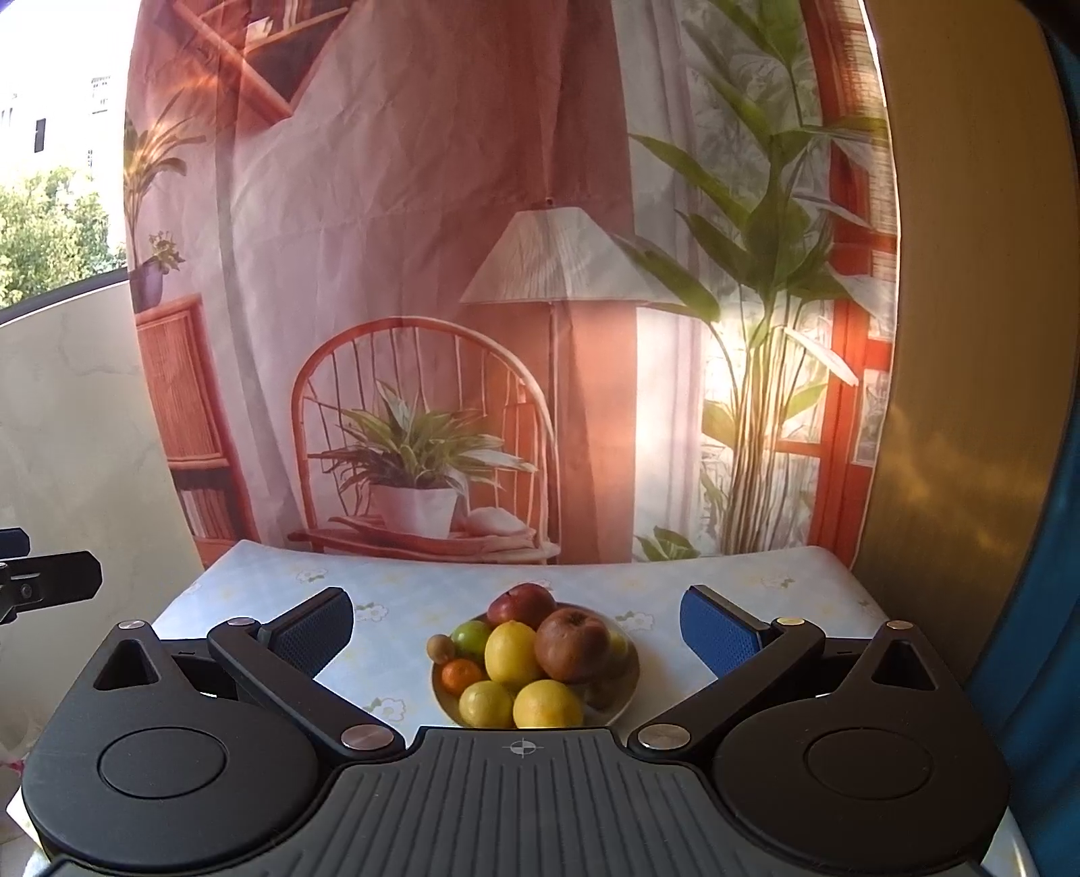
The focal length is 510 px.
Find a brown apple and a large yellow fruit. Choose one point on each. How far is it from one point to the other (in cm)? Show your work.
Brown apple: at (572, 643), depth ≈ 38.6 cm
Large yellow fruit: at (545, 704), depth ≈ 36.4 cm
Difference in the image plane ≈ 4.9 cm
Depth difference = 38.6 − 36.4 = 2.2 cm
Total distance = √(difference in the image plane² + depth difference²) = √(4.9² + 2.2²) = 5.4 cm
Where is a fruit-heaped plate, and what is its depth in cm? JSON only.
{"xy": [620, 689], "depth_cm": 41.7}
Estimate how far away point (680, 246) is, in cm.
55.8
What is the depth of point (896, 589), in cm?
63.7
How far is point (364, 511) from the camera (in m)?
0.78
